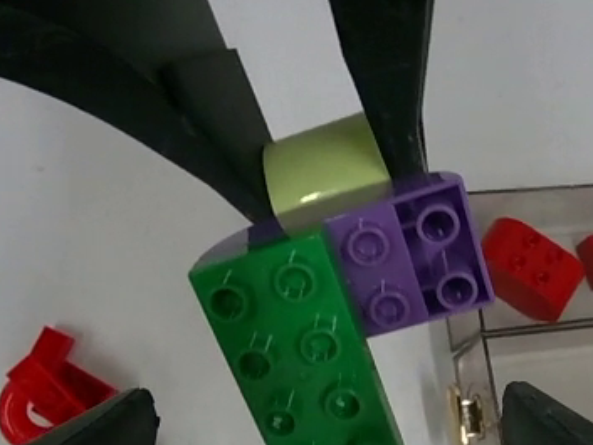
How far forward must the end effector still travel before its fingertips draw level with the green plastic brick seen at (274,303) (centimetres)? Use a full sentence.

Along where the gripper points, the separation between its tips and the green plastic brick seen at (274,303) is 1.7 cm.

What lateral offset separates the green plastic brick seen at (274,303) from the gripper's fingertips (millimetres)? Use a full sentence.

The left/right gap between the gripper fingers and the green plastic brick seen at (274,303) measures 12 mm to the left.

